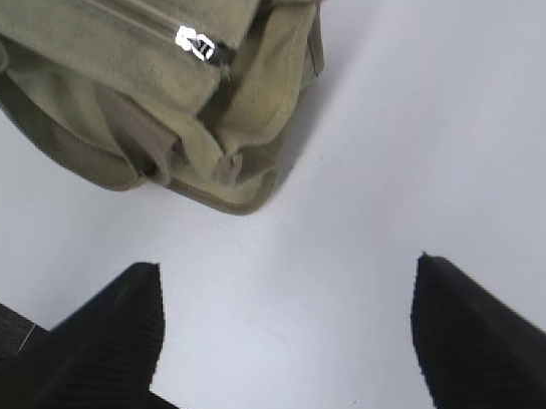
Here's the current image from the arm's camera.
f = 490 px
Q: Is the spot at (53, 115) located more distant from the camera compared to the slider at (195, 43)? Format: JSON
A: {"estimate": true}
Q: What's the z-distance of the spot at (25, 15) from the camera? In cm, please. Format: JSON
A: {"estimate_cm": 23.6}
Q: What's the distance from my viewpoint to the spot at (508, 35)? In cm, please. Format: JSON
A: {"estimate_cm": 40.3}
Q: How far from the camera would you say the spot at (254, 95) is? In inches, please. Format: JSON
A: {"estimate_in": 10.5}
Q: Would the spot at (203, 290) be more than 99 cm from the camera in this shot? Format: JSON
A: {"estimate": false}
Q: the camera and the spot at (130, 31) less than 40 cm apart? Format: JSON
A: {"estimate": true}
